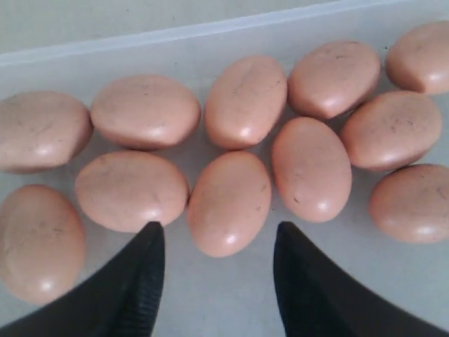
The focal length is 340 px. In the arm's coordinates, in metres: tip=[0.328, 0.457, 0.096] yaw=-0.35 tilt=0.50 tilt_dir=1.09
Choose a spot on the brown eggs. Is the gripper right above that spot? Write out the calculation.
Brown eggs: at (229, 203)
Where the gripper would land: (213, 234)
Offset right in the picture ≈ 0.008 m
Offset up in the picture ≈ 0.014 m
Picture right, in the arm's axes = (cos(yaw), sin(yaw)) = (cos(-0.35), sin(-0.35)) = (0.939, -0.343)
Picture up, in the arm's axes = (-sin(yaw), cos(yaw)) = (0.343, 0.939)
Move = offset right × picture right + offset up × picture up = 0.008 × (0.939, -0.343) + 0.014 × (0.343, 0.939) = (0.012, 0.010) m
Target = tip + move = (0.328, 0.457) + (0.012, 0.010) = (0.340, 0.467) m
Distance to move = √(0.012² + 0.010²) = 0.016 m
Lined up (within 0.02 m)? 0.016 < 0.02, so yes
